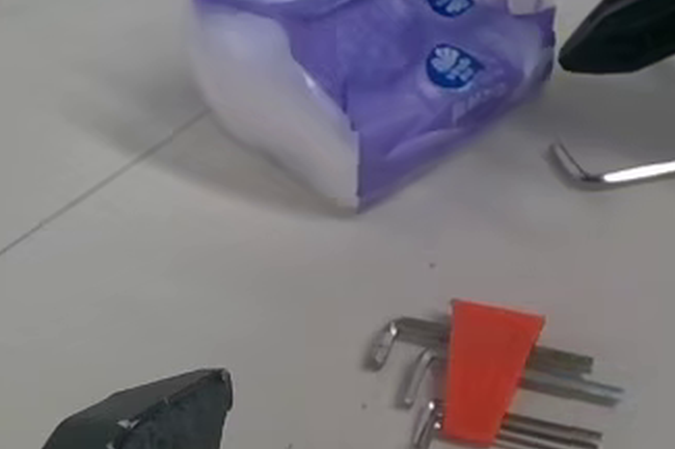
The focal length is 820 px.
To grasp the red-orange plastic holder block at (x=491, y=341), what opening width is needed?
Something like 2.1 cm.

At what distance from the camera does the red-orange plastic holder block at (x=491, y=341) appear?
Estimated at 24.5 cm.

